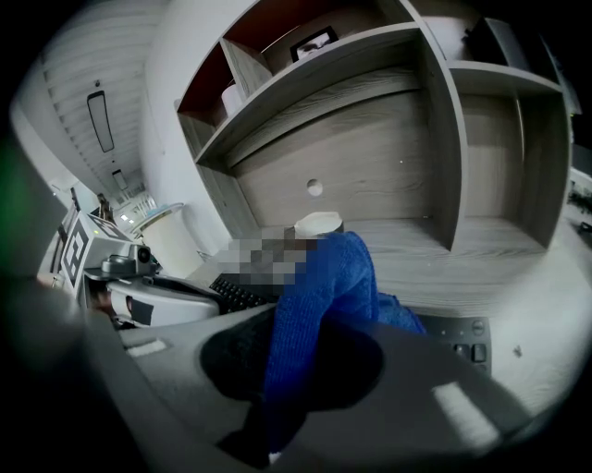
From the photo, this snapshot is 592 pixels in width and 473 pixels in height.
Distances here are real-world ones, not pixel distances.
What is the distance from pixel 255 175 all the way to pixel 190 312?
0.472m

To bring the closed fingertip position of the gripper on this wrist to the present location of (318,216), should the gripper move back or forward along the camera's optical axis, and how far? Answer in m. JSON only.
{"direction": "forward", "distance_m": 0.207}

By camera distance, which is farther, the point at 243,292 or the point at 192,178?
the point at 192,178

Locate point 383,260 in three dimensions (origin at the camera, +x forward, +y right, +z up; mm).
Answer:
(218, 149, -40)

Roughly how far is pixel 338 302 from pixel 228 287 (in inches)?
9.41

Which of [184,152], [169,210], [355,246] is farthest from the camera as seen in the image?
[169,210]

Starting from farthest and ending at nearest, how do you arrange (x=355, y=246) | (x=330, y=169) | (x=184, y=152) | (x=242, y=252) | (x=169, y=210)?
(x=169, y=210), (x=184, y=152), (x=242, y=252), (x=330, y=169), (x=355, y=246)

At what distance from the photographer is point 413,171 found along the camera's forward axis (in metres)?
0.234

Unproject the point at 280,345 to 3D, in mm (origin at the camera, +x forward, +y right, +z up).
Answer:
(62, -9, -57)

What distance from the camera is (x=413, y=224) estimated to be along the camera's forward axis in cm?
26.4

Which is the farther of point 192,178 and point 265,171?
point 192,178

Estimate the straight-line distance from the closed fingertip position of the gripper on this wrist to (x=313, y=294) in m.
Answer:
0.045

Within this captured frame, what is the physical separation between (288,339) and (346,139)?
0.369 metres

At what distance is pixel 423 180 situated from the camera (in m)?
0.232

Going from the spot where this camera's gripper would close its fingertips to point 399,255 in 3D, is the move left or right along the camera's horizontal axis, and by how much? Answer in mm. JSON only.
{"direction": "right", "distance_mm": 184}

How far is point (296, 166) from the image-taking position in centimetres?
37.6

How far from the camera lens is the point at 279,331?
6.4cm

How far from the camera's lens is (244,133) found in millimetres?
335

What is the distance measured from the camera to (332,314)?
0.078m

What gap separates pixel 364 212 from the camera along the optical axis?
13.75 inches

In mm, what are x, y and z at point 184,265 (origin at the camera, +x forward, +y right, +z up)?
(932, -908, -229)

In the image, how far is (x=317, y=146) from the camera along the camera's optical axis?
315 millimetres

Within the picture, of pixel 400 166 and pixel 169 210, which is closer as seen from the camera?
pixel 400 166

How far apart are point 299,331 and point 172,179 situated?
1.692m

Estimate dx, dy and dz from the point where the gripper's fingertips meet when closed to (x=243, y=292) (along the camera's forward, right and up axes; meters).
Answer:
(0.118, -0.086, -0.043)

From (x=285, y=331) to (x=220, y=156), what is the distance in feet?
1.941

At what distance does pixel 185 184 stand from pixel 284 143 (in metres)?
1.058
